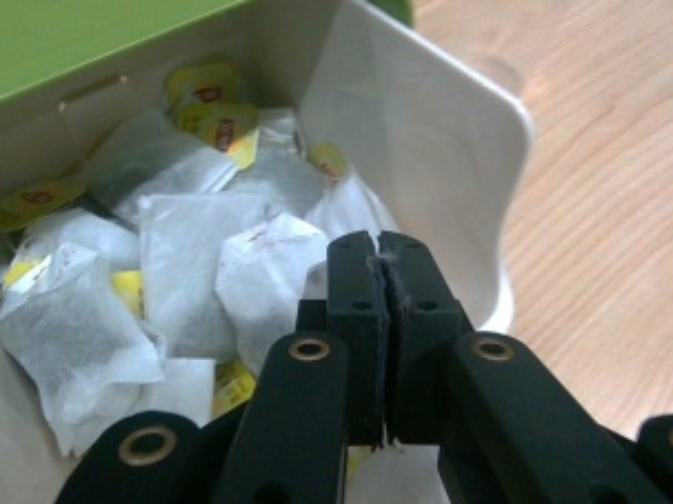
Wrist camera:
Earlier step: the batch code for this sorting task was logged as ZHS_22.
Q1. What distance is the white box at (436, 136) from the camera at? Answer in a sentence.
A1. It's about 136 mm away.

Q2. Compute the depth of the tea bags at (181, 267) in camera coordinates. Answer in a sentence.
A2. It's roughly 149 mm from the lens.

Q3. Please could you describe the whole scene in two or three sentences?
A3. A pale container holds a loose pile of whitish tea bags, several with yellow tags showing. A bright green surface is visible at the upper left. A dark gripper reaches in from the bottom of the view, in front of the container.

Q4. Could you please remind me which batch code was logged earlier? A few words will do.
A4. Batch code ZHS_22

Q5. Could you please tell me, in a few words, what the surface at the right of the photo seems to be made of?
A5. Wood, or a wood-look material

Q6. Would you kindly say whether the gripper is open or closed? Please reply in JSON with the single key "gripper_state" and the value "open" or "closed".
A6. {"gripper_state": "closed"}

